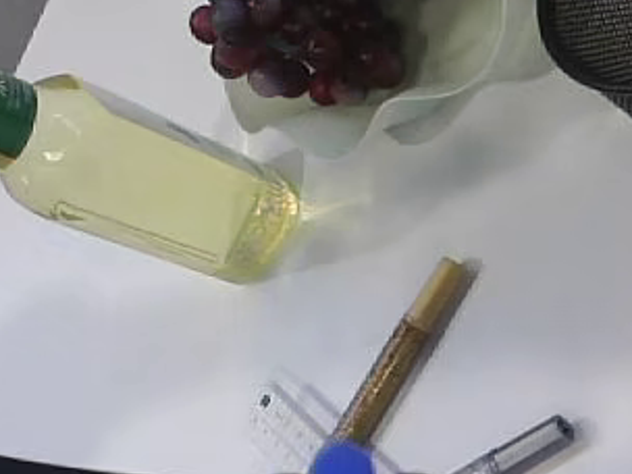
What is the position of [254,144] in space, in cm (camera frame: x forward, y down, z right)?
(57.1, -5.1, -3.4)

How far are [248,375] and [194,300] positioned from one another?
0.070 meters

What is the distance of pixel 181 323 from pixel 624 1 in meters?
0.316

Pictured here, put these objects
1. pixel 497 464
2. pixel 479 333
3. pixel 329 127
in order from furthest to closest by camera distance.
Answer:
pixel 329 127 → pixel 479 333 → pixel 497 464

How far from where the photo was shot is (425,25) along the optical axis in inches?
19.56

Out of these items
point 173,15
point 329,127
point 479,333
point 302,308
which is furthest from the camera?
point 173,15

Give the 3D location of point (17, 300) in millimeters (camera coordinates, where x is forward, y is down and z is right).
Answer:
(716, 44, -206)

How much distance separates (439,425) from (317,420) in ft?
0.235

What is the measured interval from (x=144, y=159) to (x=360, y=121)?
0.324 feet

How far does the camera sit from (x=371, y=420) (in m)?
0.443

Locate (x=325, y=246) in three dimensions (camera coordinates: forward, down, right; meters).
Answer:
(0.508, 0.005, 0.005)

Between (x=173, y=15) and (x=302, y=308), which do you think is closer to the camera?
(x=302, y=308)

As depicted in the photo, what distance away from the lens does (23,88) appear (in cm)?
43.8

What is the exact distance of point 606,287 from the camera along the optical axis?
0.390 m

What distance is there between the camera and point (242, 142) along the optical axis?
1.909ft

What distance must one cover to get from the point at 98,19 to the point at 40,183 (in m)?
0.331

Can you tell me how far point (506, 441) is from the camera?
40.1cm

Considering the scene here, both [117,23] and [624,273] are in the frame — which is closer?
[624,273]

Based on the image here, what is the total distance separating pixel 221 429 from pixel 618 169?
0.243m

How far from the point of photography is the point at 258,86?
0.465 m

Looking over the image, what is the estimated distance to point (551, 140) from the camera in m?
0.429

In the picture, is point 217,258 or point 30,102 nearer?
point 30,102

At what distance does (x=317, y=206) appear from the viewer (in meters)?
0.520
